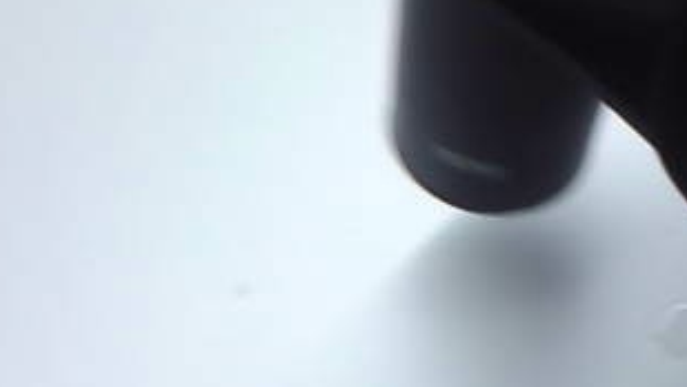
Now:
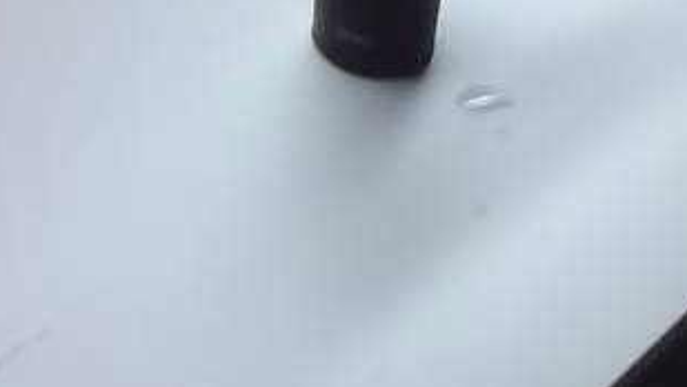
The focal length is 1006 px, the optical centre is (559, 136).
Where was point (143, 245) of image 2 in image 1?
out of view
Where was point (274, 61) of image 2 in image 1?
[359, 298]
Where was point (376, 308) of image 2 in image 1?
out of view
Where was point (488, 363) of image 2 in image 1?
out of view
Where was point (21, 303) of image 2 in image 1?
out of view
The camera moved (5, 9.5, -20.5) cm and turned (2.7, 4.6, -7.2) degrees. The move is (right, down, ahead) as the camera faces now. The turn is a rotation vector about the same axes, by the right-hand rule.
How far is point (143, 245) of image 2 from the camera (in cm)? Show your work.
Match in image 1: out of view, so can't triangulate
Depth by eye: about 42.4 cm
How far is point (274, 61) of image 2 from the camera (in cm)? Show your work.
Match in image 1: (359, 298)
Lens distortion: small
Without the rotation = (359, 298) rotated by (-2.7, -4.6, 7.2) degrees = (249, 318)
Parallax in y = 318 - 61 = 257 px
Pixels from centre = 318 - 136 = 182 px
Depth = (focal length * move down - pixels from centre * move ahead) / parallax = (1006 * 9.5 - 182 * (-20.5)) / 257 = (9557 - (-3731)) / 257 = 13288 / 257 = 51.7 cm
